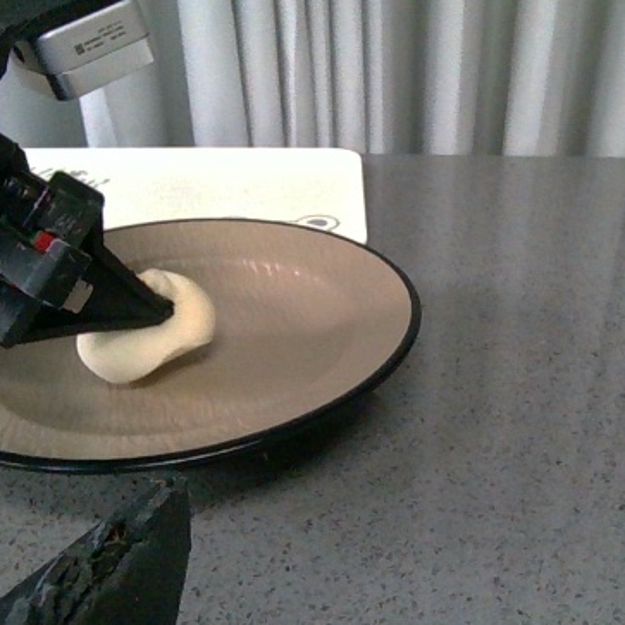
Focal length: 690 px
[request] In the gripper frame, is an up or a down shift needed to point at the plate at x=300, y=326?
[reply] Move the gripper down.
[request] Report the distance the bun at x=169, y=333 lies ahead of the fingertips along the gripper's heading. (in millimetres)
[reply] Still 197 millimetres.
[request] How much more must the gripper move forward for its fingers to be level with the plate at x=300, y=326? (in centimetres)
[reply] Looks like 22.9 centimetres.
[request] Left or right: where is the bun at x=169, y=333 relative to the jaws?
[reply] Left!
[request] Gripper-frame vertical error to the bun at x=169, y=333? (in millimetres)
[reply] Move 82 millimetres down.
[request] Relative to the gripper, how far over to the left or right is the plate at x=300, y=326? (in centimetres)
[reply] Probably 5.6 centimetres to the left.
